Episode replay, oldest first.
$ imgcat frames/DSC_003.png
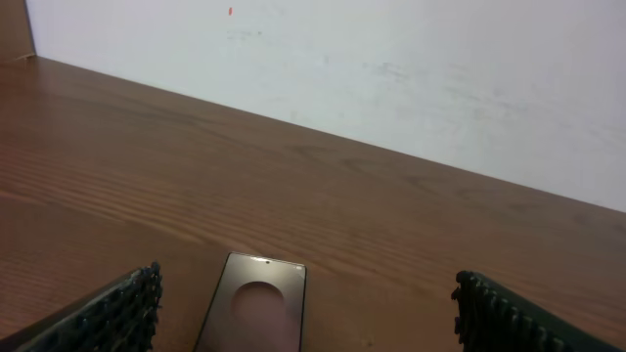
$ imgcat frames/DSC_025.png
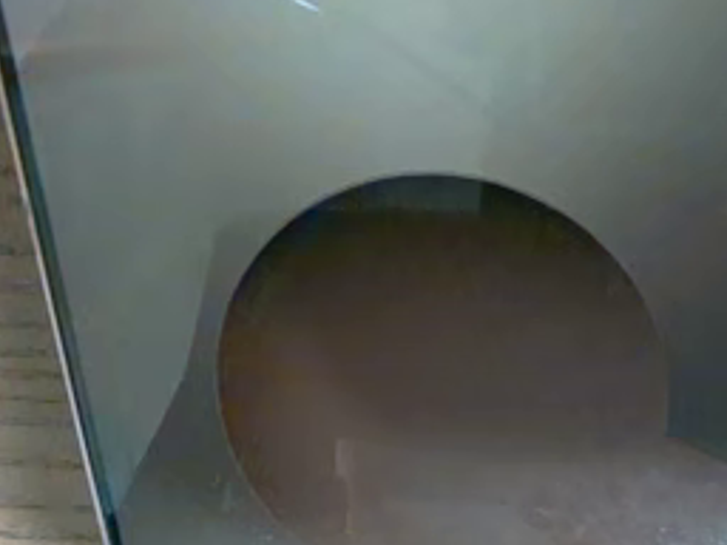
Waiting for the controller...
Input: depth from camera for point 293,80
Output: That's 8.8 centimeters.
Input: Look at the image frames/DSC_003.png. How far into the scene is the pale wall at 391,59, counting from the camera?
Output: The camera is 53.9 centimeters from the pale wall at 391,59.
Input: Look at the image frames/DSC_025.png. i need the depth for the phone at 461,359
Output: It's roughly 9.2 centimeters from the lens.
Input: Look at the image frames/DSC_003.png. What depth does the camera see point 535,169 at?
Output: About 64.2 centimeters from the camera.
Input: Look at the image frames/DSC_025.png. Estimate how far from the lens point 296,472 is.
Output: 9.8 centimeters or so.
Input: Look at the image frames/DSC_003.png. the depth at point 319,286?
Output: Maybe 30.4 centimeters.
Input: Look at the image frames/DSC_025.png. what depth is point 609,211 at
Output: Point 609,211 sits about 8.5 centimeters away.
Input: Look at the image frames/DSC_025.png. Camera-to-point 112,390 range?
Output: About 9.9 centimeters from the camera.
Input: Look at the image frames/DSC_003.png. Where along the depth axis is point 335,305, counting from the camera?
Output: The depth is 29.0 centimeters.
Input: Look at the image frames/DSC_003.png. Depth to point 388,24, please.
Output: Looks like 51.4 centimeters.
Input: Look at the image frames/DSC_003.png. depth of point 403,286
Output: Point 403,286 sits about 33.2 centimeters away.
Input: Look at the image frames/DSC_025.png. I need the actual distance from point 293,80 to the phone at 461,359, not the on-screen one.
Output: roughly 3.0 centimeters
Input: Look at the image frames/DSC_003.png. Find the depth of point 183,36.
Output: It's 54.4 centimeters away.
